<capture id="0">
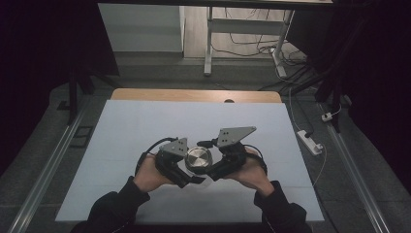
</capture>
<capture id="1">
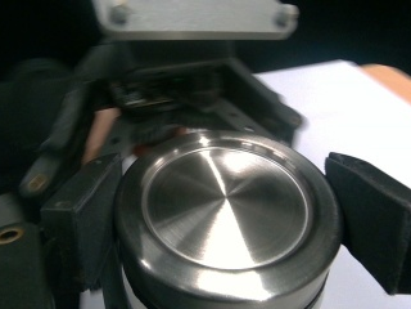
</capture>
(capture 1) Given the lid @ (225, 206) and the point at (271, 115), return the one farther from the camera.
That would be the point at (271, 115).

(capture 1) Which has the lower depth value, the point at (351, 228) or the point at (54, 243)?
Closer: the point at (54, 243)

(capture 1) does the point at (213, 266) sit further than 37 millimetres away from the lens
Yes

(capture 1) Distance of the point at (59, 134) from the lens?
About 111 millimetres from the camera.

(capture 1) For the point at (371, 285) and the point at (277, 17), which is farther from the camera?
It would be the point at (371, 285).

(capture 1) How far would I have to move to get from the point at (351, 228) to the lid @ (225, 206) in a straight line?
roughly 40 millimetres

